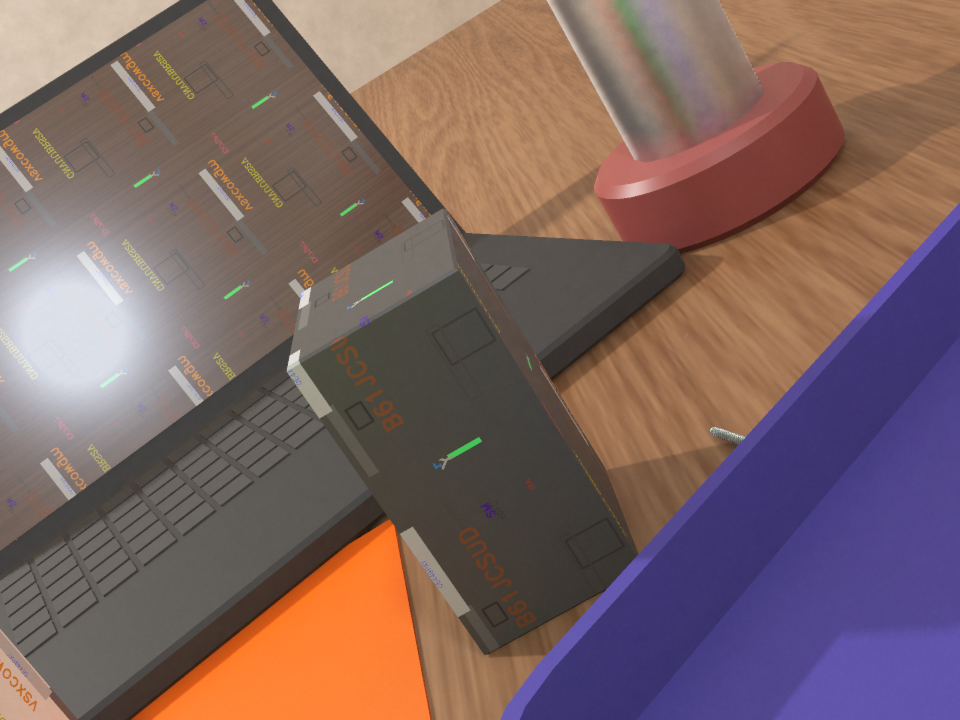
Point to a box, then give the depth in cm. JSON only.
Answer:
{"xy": [459, 433], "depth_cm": 33.3}

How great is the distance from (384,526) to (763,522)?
0.18 meters

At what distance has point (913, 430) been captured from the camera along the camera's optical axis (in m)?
0.33

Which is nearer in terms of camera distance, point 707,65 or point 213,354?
point 707,65

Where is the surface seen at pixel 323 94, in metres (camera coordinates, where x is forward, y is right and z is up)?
(0.700, -0.084, 0.142)

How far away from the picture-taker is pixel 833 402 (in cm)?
33.1

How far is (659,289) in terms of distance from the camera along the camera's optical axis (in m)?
0.50

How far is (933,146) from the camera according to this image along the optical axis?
0.49m

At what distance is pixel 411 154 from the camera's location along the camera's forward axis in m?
1.03

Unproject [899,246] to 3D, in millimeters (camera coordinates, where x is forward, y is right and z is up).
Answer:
(433, 139, 38)

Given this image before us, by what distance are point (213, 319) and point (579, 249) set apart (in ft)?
0.67

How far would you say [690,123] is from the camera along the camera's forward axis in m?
0.52

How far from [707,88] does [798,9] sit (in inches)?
11.31

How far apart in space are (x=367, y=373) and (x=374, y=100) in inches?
44.29

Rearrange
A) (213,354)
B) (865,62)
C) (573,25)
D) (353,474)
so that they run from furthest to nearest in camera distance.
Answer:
1. (213,354)
2. (865,62)
3. (573,25)
4. (353,474)

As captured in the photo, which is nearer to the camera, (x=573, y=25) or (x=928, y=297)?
(x=928, y=297)

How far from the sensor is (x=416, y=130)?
1113mm

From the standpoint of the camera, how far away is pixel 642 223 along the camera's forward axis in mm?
532
